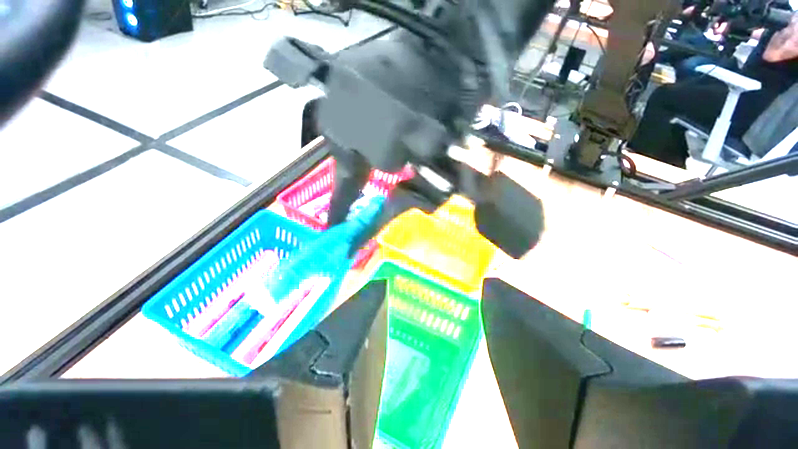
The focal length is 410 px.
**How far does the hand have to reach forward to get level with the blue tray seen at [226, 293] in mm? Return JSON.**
{"estimate_mm": 234}

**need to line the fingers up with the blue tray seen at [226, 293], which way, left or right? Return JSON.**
{"estimate": "left"}

